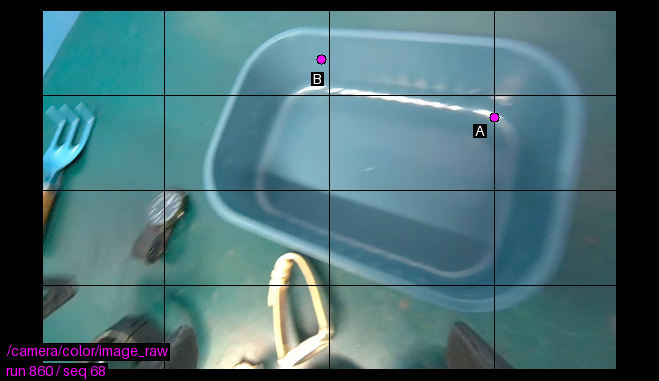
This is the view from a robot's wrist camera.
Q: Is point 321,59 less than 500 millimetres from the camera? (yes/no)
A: yes
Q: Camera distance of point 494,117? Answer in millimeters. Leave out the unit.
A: 237
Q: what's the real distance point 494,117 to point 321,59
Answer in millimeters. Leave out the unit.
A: 156
